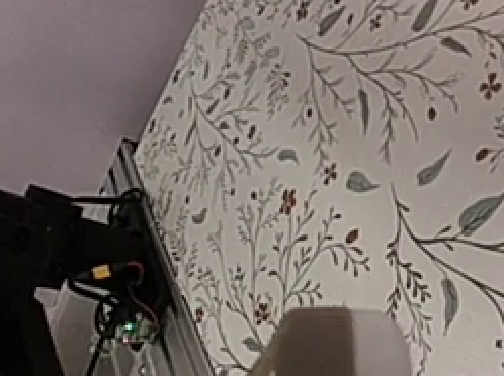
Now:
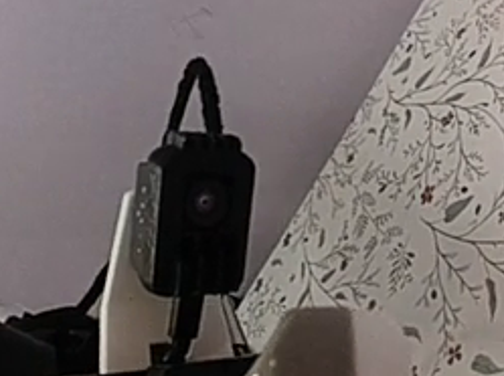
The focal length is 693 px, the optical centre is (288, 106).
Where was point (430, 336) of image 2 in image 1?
[306, 157]
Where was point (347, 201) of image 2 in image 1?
[229, 28]
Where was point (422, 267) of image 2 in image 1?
[297, 86]
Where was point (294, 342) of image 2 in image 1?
on the gripper
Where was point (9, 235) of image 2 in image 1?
out of view
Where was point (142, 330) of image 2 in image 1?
moved
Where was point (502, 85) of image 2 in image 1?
out of view
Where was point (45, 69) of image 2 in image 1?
out of view
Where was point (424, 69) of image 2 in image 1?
out of view
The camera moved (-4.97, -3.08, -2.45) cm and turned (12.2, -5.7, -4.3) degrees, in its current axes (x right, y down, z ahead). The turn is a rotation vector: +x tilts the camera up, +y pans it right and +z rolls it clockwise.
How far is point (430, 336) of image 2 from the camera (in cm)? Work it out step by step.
Same point in image 1: (306, 157)
Lens distortion: too large to triangulate
Depth ≈ 47.0 cm
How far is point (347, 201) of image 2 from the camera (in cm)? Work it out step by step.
Same point in image 1: (229, 28)
Lens distortion: small
Without the rotation = (229, 28) rotated by (-12.2, 5.7, 4.3) degrees = (299, 175)
Parallax in x = 299 - 347 = -48 px
Pixels from centre = 299 - 288 = 11 px
Depth = (focal length · move right - pixels from centre · move ahead) / parallax = (693 · (-4.97) - 11 · (-2.45)) / (-48) = (-3444.21 - (-26.95)) / (-48) = -3417.26 / (-48) = 71.2 cm
